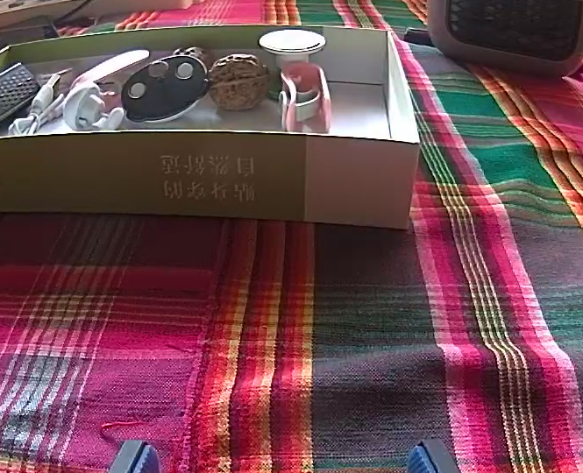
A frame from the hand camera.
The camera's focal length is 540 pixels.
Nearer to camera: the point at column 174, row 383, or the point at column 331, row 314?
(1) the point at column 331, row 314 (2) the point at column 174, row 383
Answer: 2
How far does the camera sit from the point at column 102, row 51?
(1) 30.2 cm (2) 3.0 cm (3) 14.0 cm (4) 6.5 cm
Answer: 1
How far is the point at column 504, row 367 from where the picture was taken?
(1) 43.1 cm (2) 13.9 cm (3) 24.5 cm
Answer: 2
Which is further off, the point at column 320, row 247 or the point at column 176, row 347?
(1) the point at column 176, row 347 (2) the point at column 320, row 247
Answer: 2
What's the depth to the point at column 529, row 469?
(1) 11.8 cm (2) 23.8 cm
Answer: 1
